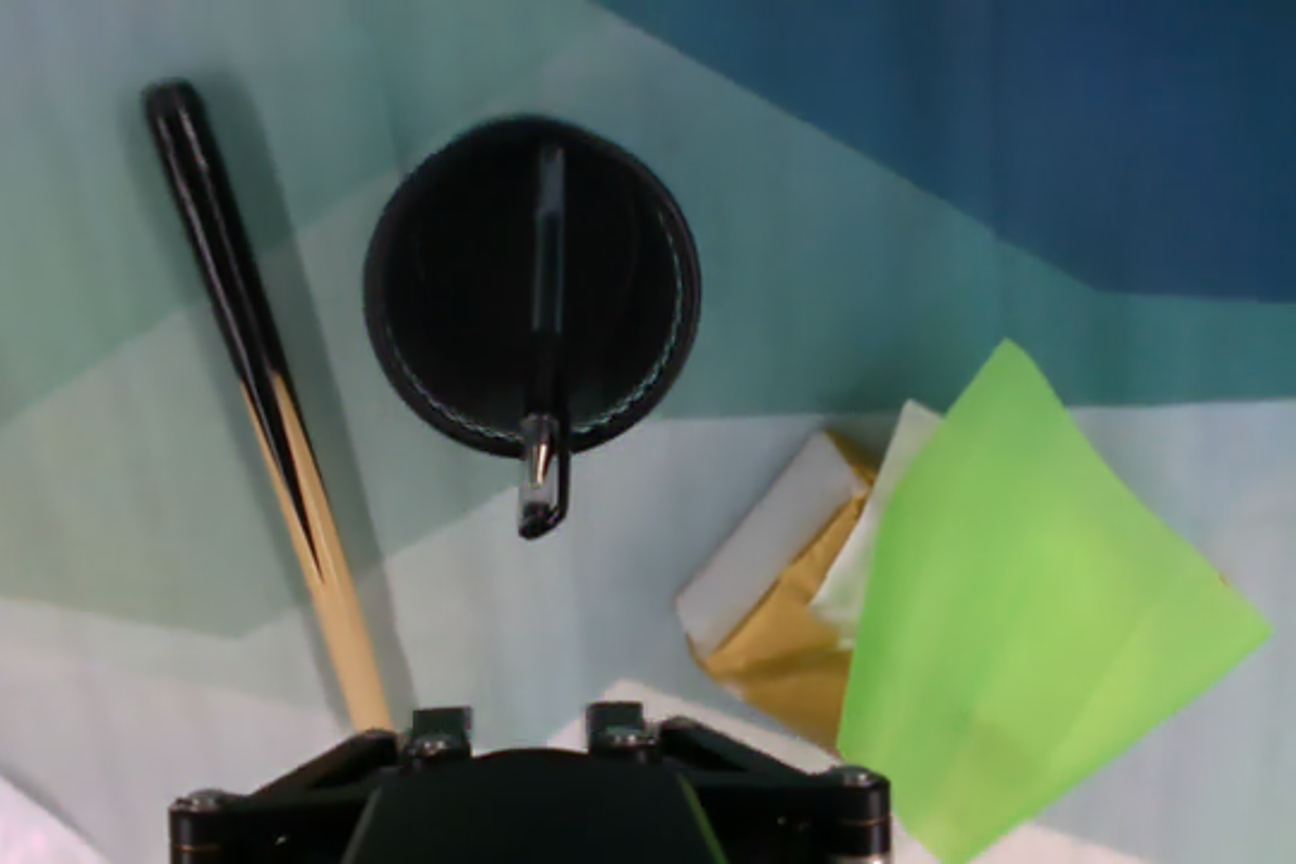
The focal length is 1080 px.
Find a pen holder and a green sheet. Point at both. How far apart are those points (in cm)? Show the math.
Pen holder: pixel (462, 260), depth ≈ 37.3 cm
Green sheet: pixel (1052, 625), depth ≈ 37.4 cm
Gap across the image ≈ 23.8 cm
Depth gap = 37.4 − 37.3 = 0.1 cm
Distance = √(gap across the image² + depth gap²) = √(23.8² + 0.1²) = 23.8 cm
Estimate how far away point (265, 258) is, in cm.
37.6
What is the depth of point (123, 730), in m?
0.438
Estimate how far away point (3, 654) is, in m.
0.425
